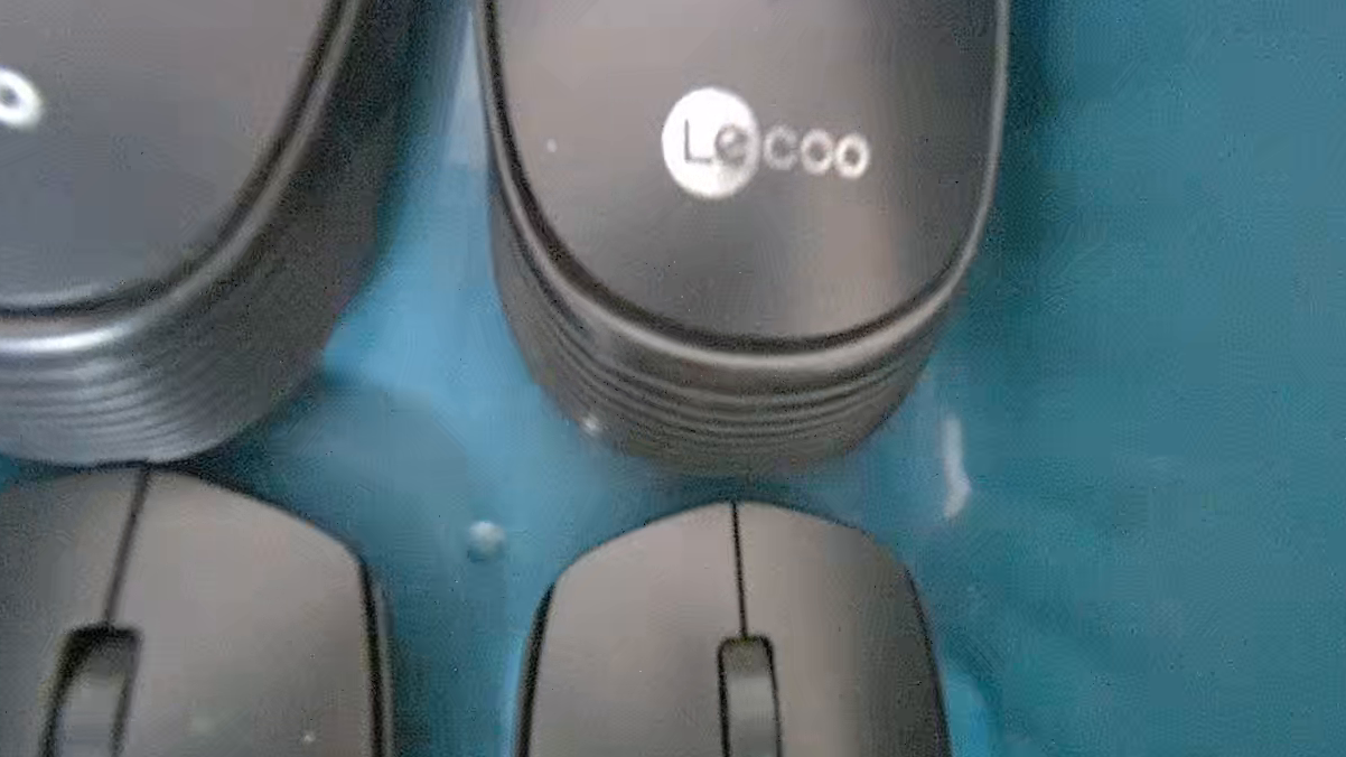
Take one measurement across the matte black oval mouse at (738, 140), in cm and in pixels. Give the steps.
True size: about 5.5 cm
Edges: (491, 140), (998, 140)
Size in pixels = 998 - 491 = 507 px
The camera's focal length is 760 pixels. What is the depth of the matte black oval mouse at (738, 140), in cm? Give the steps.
Distance = focal length * true size / size in pixels = 760 * 5.5 / 507 = 8.2 cm
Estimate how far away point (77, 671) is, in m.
0.078
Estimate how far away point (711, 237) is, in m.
0.078
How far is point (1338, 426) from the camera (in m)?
0.067
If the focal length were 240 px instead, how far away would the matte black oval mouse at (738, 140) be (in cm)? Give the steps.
Distance = focal length * true size / size in pixels = 240 * 5.5 / 507 = 2.6 cm
